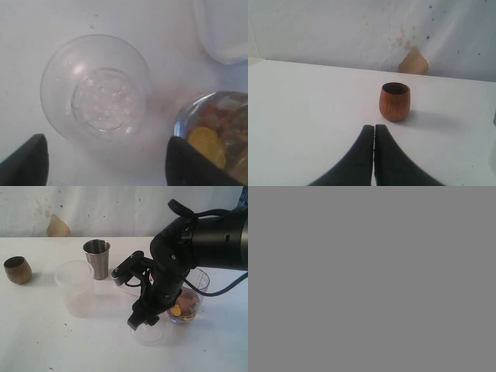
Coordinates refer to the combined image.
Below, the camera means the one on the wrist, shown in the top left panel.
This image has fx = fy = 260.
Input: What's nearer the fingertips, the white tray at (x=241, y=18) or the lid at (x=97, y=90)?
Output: the lid
